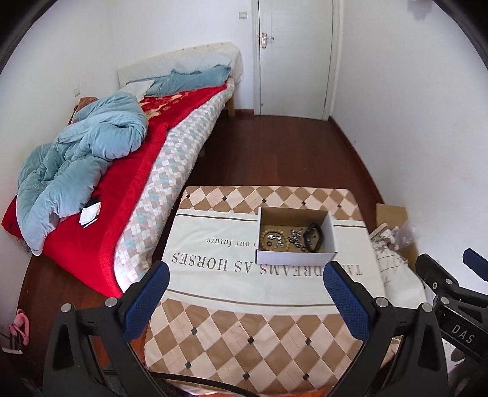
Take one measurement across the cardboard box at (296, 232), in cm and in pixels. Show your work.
Physical size ≈ 13.8 cm
Edge pixels: (295, 265), (298, 208)
Size in the image = √((298 − 295)² + (265 − 208)²) = 57 px
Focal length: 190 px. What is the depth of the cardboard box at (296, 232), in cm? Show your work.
Distance = focal length × physical size ÷ size in the image = 190 × 13.8 ÷ 57 = 46.0 cm
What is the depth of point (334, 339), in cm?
29.6
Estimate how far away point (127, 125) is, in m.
0.650
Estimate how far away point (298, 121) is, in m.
1.994
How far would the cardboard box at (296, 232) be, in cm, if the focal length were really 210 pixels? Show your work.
Distance = focal length × physical size ÷ size in the image = 210 × 13.8 ÷ 57 = 50.8 cm
